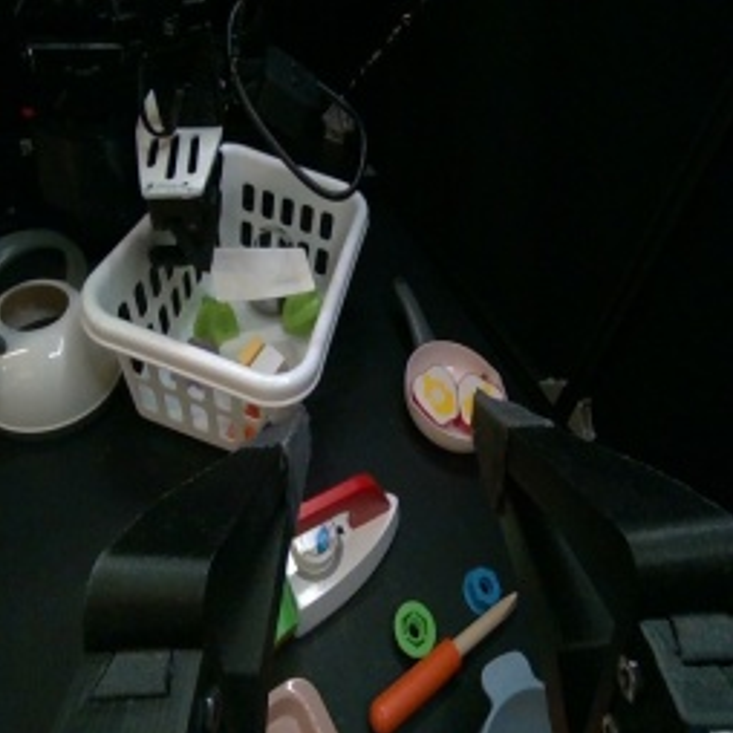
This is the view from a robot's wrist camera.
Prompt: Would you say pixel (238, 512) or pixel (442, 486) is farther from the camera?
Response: pixel (442, 486)

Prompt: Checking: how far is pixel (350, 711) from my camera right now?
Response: 0.330 m

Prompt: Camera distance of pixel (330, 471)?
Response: 0.443 m

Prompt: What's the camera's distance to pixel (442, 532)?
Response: 0.428 m

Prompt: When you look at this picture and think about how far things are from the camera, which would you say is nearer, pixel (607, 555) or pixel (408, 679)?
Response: pixel (607, 555)

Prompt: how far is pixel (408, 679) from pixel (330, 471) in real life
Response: 0.160 m

